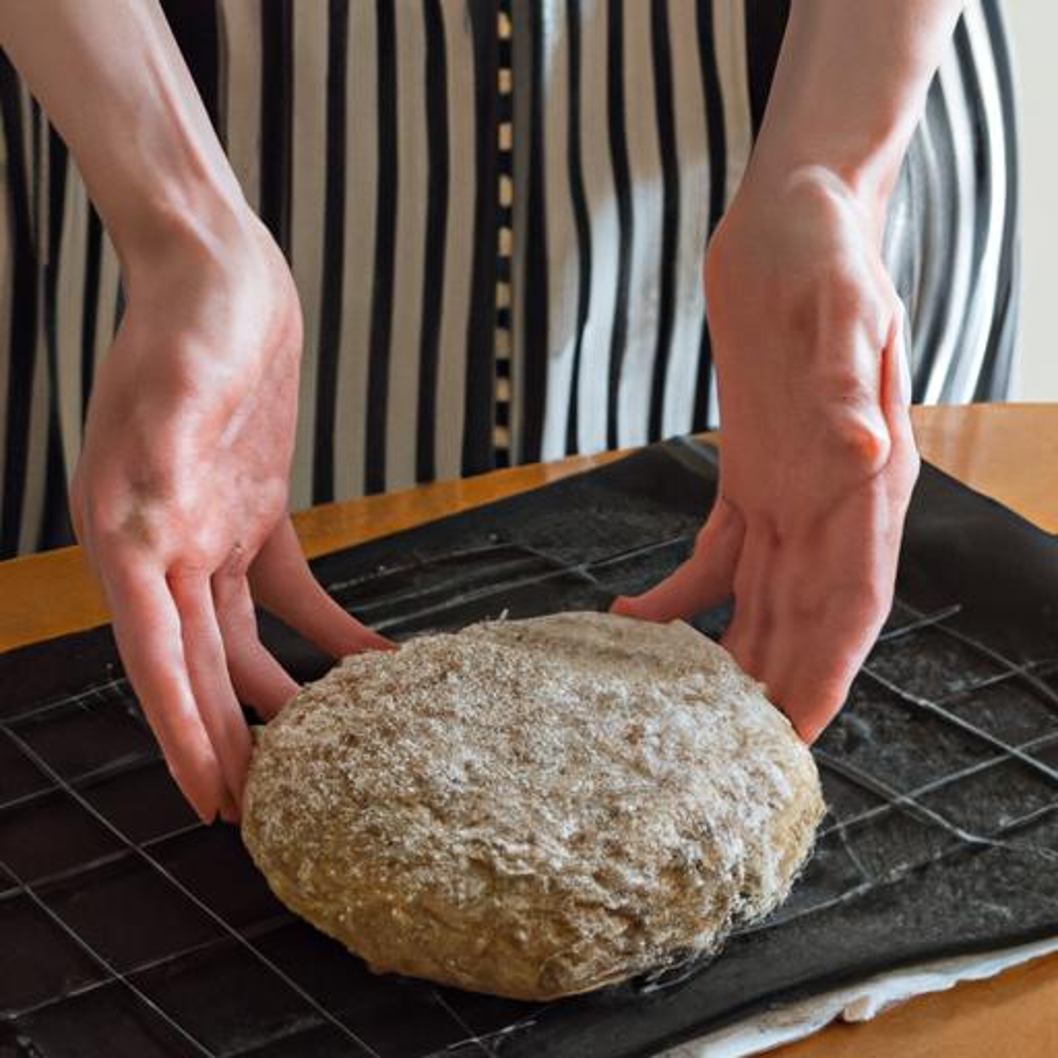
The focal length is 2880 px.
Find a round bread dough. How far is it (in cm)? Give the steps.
Location: (532, 804)
Opposite edges: (246, 817), (817, 792)
Apparent size = sqrt((817 - 246)^2 + (817 - 792)^2) = 572 px
Physical size ≈ 18.0 cm
Depth = focal length * physical size / apparent size = 2880 * 18.0 / 572 = 90.6 cm
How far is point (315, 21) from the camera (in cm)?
121.5
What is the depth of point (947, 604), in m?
1.093
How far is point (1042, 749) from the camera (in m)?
1.007
